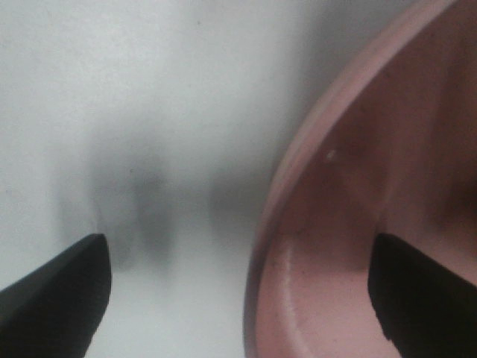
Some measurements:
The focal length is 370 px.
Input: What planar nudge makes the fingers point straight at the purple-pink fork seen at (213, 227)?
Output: Not in the image.
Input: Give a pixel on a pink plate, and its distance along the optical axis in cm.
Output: (358, 209), 11.8 cm
